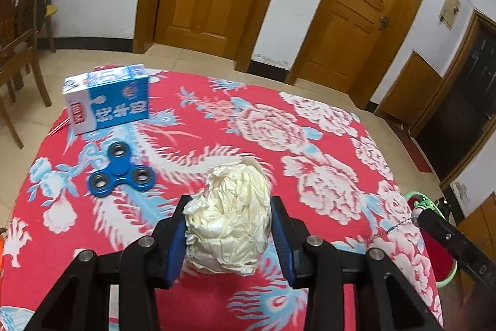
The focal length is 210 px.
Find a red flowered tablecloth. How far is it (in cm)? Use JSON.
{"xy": [312, 110], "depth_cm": 40.2}
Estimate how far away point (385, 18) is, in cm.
142.3
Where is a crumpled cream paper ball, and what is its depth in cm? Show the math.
Position in the image: (229, 219)
Edge pixels: (184, 216), (271, 216)
Apparent size = 271 - 184 = 87 px
Physical size ≈ 4.5 cm
Distance from the camera = focal length * physical size / apparent size = 210 * 4.5 / 87 = 10.9 cm
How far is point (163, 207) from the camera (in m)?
0.190
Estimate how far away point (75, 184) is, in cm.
17.3
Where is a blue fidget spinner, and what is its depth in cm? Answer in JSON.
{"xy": [120, 172], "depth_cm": 19.0}
